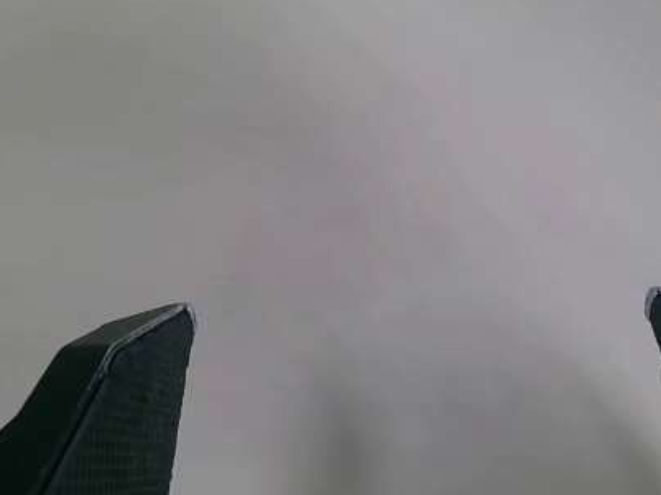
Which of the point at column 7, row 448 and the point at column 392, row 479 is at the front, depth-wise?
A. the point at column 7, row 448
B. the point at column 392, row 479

A

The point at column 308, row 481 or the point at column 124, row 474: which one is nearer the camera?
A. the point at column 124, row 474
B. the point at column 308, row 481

A

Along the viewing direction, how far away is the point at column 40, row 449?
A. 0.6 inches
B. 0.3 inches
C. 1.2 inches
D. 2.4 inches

D

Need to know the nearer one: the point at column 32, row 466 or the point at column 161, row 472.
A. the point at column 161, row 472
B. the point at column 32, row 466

B

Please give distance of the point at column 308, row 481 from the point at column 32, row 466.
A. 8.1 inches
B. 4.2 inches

B

